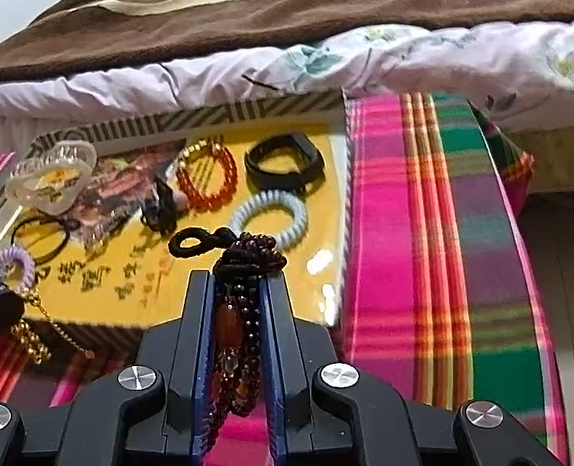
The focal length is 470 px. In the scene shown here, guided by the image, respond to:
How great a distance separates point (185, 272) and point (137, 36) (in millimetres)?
689

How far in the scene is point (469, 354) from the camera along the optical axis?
0.744 ft

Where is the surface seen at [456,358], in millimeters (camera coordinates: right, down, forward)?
(88, 67, 227)

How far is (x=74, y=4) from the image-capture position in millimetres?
982

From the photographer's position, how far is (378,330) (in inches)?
9.92

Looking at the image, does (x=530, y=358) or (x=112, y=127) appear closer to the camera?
(x=530, y=358)

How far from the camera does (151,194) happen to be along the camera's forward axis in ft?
1.237

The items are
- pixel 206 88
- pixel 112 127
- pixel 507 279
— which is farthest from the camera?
pixel 206 88

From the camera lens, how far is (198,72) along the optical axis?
67.7 cm

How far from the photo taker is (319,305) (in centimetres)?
27.1

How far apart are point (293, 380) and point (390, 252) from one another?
0.216m

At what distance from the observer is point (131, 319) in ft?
0.941

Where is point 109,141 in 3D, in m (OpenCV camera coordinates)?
(-0.177, -0.090, 0.440)

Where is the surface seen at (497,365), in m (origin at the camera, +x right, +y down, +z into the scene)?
(0.108, 0.070, 0.218)

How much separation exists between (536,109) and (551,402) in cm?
48.3

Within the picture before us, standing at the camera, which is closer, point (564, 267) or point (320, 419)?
point (320, 419)

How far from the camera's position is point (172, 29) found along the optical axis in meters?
0.804

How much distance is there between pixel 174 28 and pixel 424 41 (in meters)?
0.482

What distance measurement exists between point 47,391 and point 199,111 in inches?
10.64

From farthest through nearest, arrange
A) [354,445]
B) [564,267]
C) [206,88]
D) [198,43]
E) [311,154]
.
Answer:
[564,267] > [198,43] > [206,88] > [311,154] > [354,445]

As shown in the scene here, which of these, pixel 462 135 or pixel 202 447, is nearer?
pixel 202 447

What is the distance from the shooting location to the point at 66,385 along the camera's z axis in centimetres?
25.9

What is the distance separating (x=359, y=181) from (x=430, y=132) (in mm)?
81
